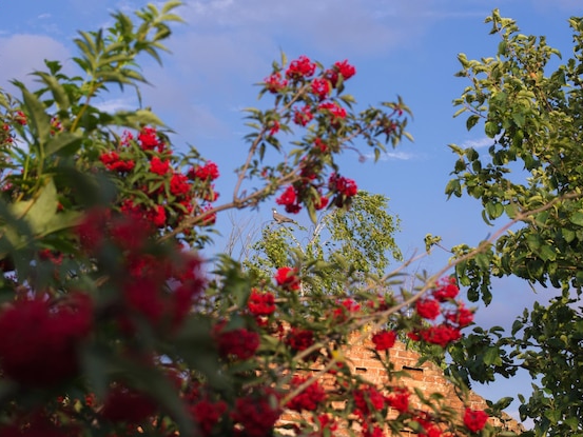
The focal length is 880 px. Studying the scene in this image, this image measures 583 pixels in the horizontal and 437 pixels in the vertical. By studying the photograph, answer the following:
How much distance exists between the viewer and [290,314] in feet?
12.2

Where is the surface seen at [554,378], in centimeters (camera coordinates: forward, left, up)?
(798, -239, -146)

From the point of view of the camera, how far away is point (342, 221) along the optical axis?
2722cm

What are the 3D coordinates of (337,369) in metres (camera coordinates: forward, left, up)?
(3.45, -0.18, -0.59)

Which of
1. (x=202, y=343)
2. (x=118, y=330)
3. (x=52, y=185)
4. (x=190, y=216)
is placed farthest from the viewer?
(x=190, y=216)

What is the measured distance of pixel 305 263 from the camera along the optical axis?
4402 millimetres

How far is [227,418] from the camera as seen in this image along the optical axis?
288cm

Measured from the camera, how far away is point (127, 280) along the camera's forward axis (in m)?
1.76

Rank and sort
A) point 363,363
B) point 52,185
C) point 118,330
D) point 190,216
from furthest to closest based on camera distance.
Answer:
point 363,363
point 190,216
point 52,185
point 118,330

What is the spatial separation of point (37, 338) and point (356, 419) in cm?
239

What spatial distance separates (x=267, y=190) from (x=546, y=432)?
16.4 feet

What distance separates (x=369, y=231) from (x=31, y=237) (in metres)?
25.1

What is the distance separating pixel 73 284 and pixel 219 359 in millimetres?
742

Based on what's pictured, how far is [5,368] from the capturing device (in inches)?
68.5

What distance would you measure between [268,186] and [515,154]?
4.50m

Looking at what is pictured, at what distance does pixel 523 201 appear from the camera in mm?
7854

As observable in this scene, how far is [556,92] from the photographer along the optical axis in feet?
31.0

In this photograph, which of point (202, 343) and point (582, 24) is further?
point (582, 24)

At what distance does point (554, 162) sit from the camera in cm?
837

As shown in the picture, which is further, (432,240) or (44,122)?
(432,240)

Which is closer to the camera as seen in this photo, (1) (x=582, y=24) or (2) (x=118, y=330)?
(2) (x=118, y=330)

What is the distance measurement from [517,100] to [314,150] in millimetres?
4465

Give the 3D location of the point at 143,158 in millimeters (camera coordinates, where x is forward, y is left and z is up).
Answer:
(4200, 708, 288)
